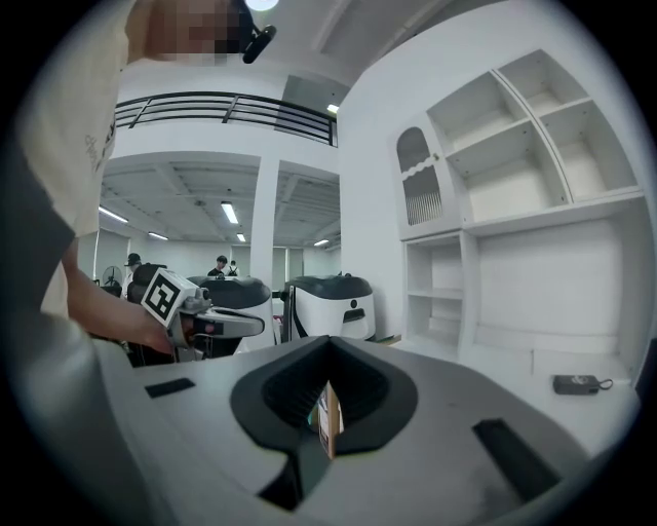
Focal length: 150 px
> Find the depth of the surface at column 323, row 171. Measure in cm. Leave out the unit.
184.3
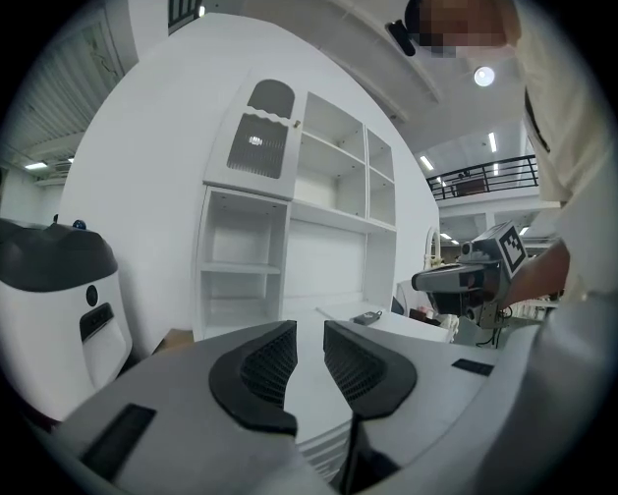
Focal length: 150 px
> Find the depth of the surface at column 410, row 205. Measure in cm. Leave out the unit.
146.1
